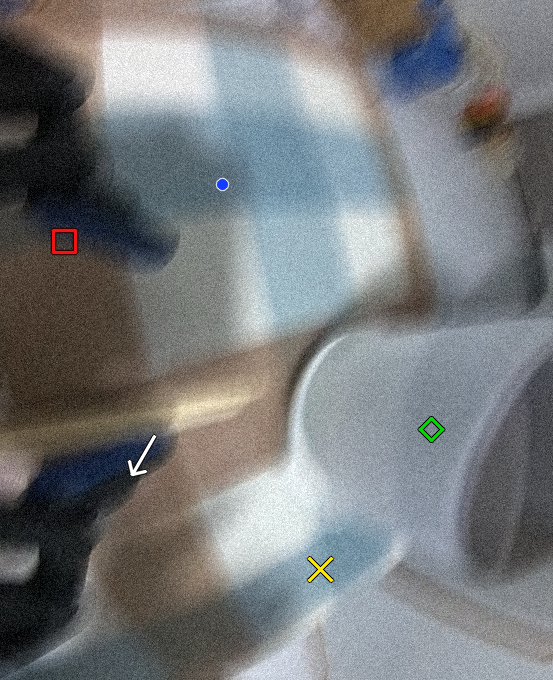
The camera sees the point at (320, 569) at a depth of 19 centimetres.
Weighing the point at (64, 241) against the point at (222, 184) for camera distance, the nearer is the point at (64, 241).
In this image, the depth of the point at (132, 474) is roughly 8 centimetres.
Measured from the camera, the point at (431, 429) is 10 centimetres away.
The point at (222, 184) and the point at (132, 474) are 13 centimetres apart.
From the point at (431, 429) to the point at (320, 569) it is 15 centimetres.
